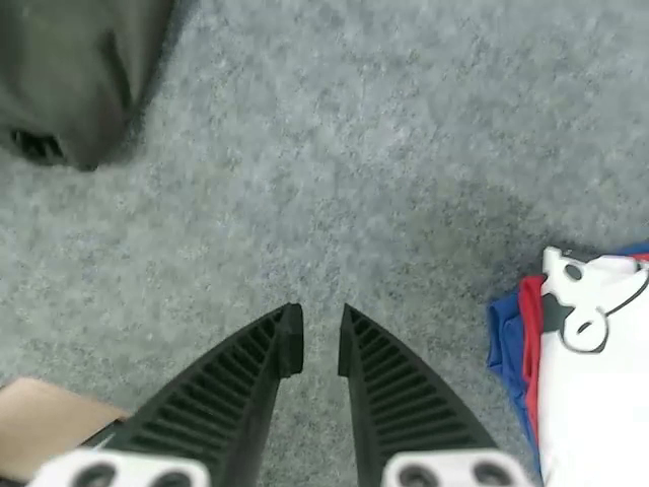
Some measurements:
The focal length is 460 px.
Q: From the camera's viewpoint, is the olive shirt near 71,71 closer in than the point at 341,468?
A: Yes
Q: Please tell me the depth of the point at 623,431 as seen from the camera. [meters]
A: 0.251 meters
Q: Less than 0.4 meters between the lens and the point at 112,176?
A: Yes
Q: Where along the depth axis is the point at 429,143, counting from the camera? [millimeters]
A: 272 millimeters
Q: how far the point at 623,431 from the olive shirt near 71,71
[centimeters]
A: 33.6 centimeters
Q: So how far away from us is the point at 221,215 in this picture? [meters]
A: 0.253 meters
